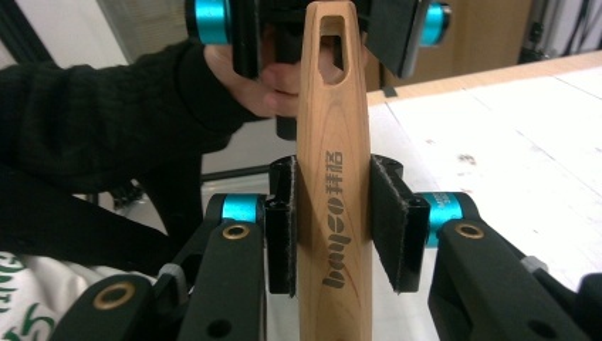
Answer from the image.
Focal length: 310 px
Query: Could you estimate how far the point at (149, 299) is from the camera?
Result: Around 5.2cm.
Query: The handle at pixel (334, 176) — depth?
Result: The handle at pixel (334, 176) sits about 8.7cm away.
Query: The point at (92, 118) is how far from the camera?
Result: 30.2cm or so.
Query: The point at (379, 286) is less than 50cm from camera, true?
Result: Yep
